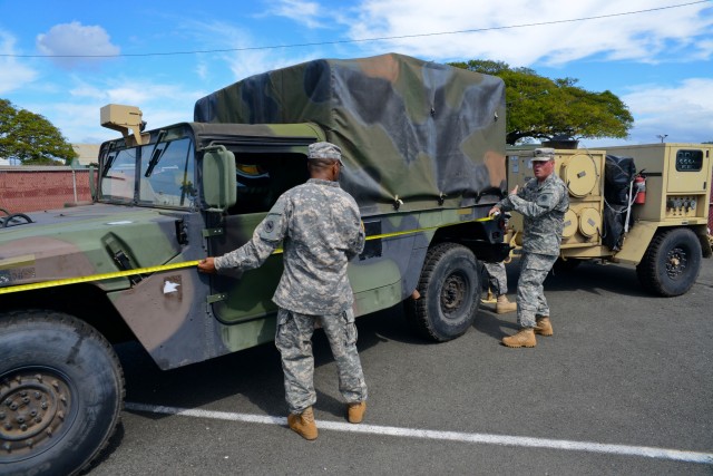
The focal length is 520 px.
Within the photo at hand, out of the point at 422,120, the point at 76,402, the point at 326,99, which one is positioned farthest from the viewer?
the point at 422,120

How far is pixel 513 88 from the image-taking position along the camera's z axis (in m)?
28.0

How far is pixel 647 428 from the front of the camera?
10.8ft

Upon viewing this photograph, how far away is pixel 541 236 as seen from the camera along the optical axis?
4.82 m

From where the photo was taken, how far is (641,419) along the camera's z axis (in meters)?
3.40

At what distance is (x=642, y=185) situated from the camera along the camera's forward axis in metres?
6.30

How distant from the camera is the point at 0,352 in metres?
2.45

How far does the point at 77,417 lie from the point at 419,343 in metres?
2.96

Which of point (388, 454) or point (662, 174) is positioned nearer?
point (388, 454)

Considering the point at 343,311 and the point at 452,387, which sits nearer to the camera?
the point at 343,311

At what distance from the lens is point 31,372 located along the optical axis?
8.41ft

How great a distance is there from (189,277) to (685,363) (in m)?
4.03

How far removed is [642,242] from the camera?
6309 millimetres

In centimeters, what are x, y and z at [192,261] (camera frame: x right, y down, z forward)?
(-95, 14, 300)

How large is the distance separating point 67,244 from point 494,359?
3.37 m

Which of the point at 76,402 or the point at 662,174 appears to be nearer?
the point at 76,402

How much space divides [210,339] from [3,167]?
68.1 feet

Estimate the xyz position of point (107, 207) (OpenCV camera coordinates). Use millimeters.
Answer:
(-1814, -219, 3770)

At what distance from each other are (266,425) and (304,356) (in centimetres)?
59

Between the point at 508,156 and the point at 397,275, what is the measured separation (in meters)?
3.14

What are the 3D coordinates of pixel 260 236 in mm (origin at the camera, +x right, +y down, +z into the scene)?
(-545, -6, 2928)

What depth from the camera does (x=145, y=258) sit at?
2.85 m

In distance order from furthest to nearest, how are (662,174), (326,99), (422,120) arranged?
(662,174) → (422,120) → (326,99)
